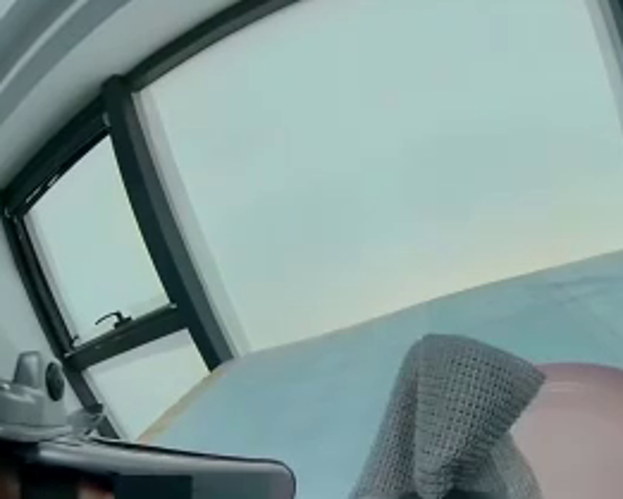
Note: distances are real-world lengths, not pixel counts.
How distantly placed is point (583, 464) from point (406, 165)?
101.0 centimetres

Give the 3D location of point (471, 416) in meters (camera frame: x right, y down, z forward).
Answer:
(0.044, 0.048, 0.089)

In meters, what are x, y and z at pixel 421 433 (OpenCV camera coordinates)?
(0.030, 0.054, 0.093)

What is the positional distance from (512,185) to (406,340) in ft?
2.183

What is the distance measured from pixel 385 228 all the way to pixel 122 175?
1014mm

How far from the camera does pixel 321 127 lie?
3.917 ft

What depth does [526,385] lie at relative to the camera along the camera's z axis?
91 mm

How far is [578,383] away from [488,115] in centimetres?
93.5

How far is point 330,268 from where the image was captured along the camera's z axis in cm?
126.1

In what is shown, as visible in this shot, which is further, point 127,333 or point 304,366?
point 127,333

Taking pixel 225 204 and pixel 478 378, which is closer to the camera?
pixel 478 378

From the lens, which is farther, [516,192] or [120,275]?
[120,275]

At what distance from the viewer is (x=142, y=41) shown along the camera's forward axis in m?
1.226

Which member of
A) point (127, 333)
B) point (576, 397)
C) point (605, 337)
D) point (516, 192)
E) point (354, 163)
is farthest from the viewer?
point (127, 333)

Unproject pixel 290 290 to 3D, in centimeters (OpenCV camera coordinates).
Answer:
(-8.0, 14.4, 133.6)

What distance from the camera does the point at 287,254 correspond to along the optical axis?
51.68 inches

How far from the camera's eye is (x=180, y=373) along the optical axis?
1.555m

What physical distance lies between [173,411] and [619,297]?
3.109 feet

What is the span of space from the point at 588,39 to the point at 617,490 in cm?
122.7

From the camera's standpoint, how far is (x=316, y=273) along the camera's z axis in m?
1.285

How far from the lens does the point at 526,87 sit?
36.65 inches

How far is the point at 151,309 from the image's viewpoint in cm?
159.0

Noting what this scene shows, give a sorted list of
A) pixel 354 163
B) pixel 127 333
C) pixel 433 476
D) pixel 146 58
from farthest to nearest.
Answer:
pixel 127 333 > pixel 146 58 > pixel 354 163 > pixel 433 476
